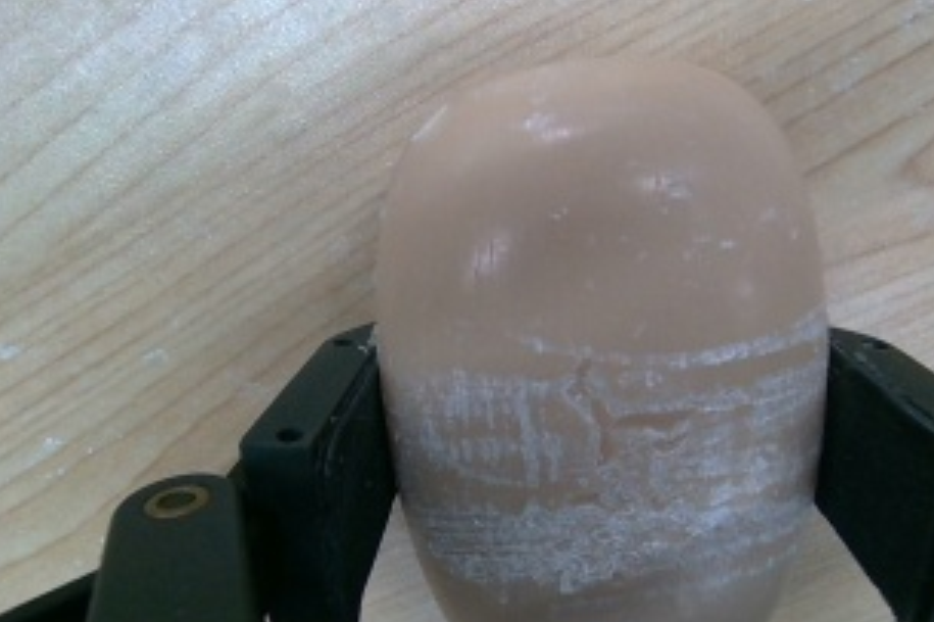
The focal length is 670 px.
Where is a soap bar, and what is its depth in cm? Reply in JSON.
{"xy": [601, 304], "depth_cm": 6.5}
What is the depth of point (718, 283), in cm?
6.6
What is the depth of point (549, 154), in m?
0.063
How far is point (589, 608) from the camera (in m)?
0.078
